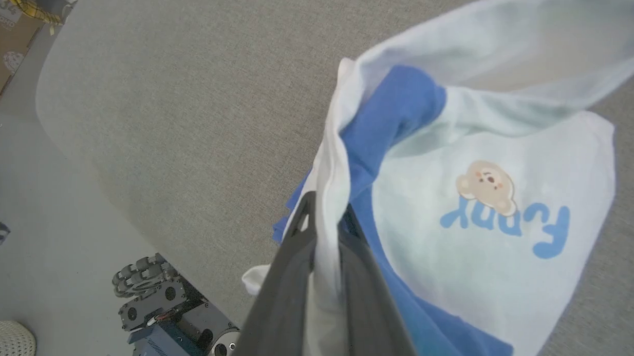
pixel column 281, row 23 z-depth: 225 mm
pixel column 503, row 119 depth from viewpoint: 160 mm
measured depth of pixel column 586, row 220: 148 mm
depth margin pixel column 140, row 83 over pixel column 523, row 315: 127 mm
